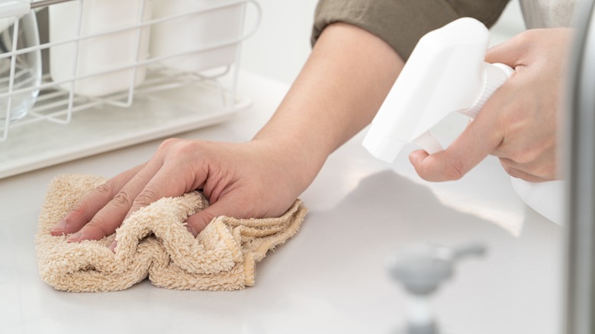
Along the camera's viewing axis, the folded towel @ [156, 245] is 0.811 metres out.
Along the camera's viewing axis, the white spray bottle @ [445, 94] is 0.718 metres out.
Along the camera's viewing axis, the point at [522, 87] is 0.751 metres out.
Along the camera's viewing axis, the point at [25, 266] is 0.828 metres out.
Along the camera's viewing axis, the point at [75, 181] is 0.911 metres out.
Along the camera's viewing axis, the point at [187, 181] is 0.860 metres out.
